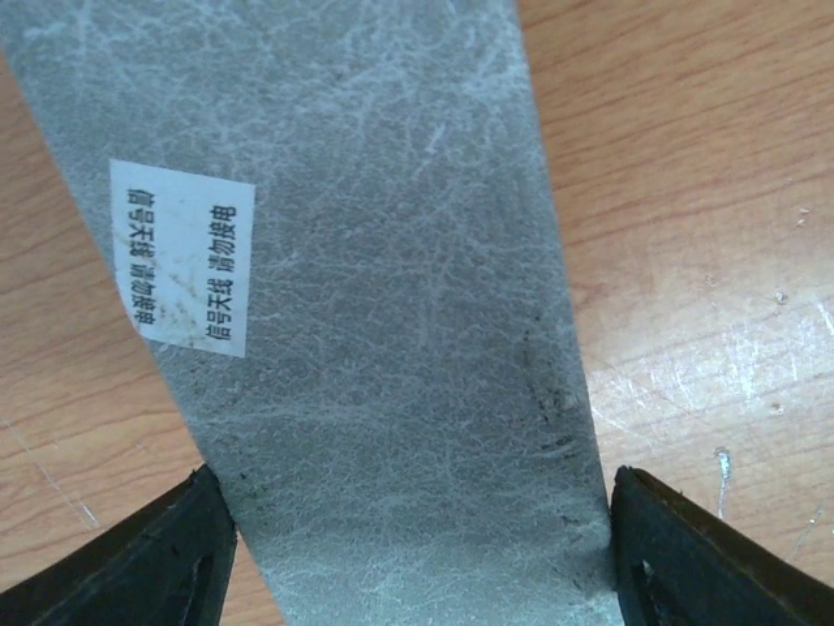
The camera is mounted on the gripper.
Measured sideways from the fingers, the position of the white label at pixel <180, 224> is 1.3 inches left.
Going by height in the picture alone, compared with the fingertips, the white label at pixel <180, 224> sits higher.
